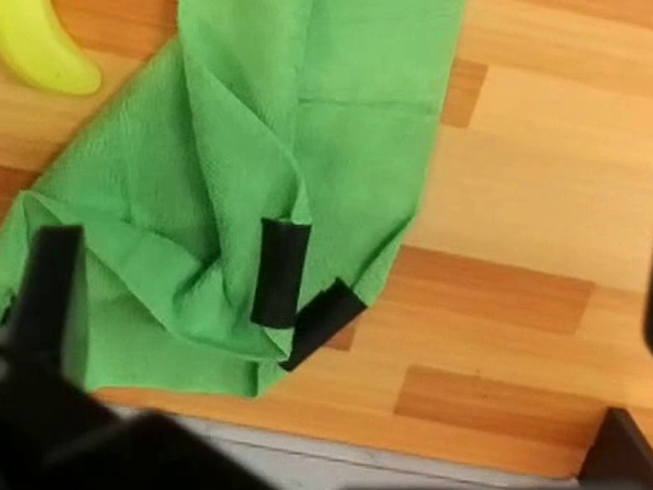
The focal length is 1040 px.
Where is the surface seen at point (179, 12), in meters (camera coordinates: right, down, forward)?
(-0.058, -0.092, 0.402)

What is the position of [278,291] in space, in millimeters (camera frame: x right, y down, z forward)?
(-21, 19, 438)

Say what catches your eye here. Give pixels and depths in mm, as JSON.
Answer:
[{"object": "cloth", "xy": [327, 19], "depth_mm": 413}]

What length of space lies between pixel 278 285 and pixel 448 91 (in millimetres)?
110

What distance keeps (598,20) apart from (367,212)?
4.98 inches

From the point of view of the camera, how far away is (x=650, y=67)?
0.46 meters

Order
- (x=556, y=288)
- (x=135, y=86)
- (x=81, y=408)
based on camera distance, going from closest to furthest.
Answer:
(x=81, y=408)
(x=135, y=86)
(x=556, y=288)

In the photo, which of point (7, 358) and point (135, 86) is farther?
point (135, 86)

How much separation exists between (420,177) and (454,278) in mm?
56

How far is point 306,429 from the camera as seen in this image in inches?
20.25

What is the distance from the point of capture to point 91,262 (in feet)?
1.35

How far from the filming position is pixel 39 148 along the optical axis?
0.43 metres

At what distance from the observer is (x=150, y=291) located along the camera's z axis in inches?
16.49

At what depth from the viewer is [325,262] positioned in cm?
46.0

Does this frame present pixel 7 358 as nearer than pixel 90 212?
Yes

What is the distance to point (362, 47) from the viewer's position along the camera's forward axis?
1.394 ft

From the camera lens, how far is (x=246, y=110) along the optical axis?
410 mm

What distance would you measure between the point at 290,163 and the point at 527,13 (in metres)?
0.12
